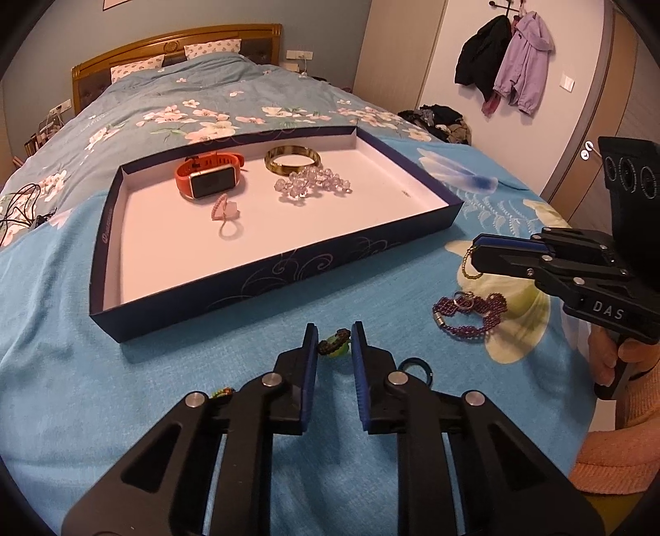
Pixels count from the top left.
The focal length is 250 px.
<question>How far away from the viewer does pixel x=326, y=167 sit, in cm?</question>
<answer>Looks like 26.7 centimetres.</answer>
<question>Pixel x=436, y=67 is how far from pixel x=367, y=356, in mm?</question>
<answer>Straight line: 2100 millimetres.</answer>
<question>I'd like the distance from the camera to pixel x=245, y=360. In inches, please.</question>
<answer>4.8 inches.</answer>
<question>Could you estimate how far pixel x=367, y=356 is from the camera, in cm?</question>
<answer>The depth is 9.2 centimetres.</answer>
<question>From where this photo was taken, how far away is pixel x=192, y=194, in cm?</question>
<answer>18.9 centimetres or so.</answer>
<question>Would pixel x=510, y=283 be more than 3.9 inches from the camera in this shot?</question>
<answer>Yes</answer>
